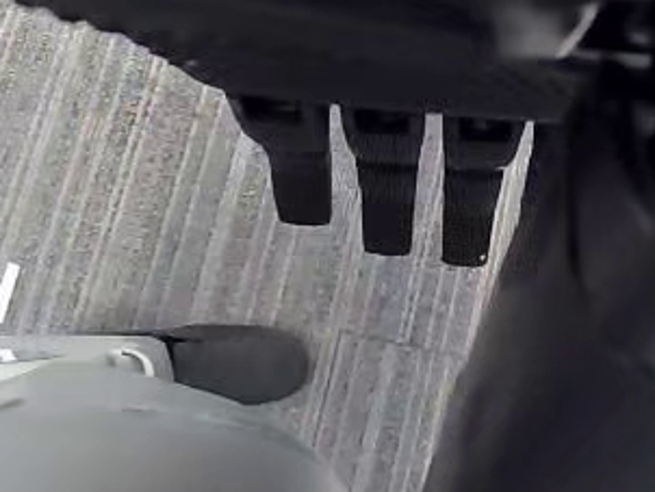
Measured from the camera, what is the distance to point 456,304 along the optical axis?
65.5cm

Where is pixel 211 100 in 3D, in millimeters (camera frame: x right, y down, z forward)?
(-103, -137, 672)

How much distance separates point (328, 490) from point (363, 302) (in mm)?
538

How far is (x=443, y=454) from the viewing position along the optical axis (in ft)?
0.25

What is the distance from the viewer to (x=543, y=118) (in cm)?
6.9

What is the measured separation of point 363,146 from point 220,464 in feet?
0.18

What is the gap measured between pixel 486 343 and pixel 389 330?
58.6 centimetres

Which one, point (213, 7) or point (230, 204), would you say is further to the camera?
point (230, 204)

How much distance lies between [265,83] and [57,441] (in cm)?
5.8

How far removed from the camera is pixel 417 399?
63.9cm

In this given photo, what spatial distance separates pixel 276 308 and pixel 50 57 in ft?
0.97

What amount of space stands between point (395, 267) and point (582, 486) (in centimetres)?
60.0

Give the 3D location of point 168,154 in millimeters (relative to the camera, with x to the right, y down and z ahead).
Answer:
(-139, -83, 665)

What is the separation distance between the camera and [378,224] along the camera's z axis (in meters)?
0.17

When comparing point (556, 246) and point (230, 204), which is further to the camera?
point (230, 204)

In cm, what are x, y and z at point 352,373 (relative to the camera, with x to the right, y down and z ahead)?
(2.4, 12.1, 63.9)

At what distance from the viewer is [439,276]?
65.8 cm

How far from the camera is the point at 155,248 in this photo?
0.65m

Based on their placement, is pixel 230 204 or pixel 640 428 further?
pixel 230 204

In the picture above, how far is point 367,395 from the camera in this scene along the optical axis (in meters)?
0.64

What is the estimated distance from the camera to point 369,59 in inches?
2.57
